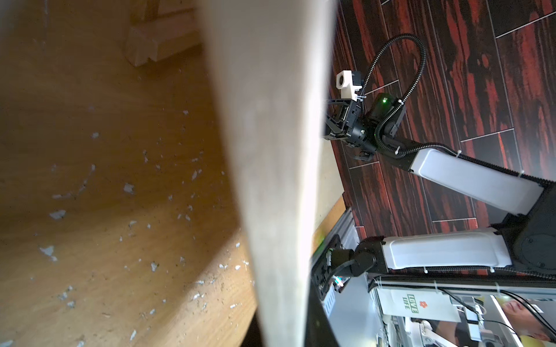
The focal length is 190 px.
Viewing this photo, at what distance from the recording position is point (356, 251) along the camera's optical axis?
460 millimetres

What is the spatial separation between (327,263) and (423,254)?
20.6 centimetres

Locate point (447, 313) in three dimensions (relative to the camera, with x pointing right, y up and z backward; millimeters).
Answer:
(548, -436, -655)

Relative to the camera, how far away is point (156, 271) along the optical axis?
0.199 meters

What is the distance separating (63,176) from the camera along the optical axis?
157mm

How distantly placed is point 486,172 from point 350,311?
451 millimetres

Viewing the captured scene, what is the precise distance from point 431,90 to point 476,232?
408 millimetres

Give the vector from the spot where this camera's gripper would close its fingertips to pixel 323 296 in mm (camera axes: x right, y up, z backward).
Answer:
(89, -206, -348)

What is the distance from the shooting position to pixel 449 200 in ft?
2.028

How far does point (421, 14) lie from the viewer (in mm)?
545

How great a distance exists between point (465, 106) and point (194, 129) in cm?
69.8

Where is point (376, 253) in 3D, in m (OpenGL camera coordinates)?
(0.203, -0.160, -0.430)

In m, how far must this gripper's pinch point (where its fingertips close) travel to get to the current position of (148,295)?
0.174

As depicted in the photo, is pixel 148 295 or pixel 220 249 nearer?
pixel 148 295

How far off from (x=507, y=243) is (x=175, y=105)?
550 mm

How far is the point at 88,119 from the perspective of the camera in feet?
0.578

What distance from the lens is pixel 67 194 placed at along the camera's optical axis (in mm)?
157

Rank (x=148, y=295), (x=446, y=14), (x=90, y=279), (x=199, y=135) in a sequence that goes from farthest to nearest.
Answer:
1. (x=446, y=14)
2. (x=199, y=135)
3. (x=148, y=295)
4. (x=90, y=279)

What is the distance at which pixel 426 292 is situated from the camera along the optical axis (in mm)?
668

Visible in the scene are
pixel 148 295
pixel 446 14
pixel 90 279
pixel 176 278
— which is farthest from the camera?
pixel 446 14

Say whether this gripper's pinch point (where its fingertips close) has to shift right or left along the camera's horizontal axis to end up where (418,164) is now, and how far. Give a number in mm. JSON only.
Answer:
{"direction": "right", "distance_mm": 269}

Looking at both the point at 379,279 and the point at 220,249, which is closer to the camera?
the point at 220,249

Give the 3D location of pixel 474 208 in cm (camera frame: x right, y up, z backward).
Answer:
(57.7, -9.3, -59.3)

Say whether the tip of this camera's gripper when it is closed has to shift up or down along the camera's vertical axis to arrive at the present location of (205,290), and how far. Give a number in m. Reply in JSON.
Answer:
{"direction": "down", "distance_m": 0.080}

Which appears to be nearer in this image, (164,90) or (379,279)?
(164,90)

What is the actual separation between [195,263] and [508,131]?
30.70 inches

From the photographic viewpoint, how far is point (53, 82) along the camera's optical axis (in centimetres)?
16.2
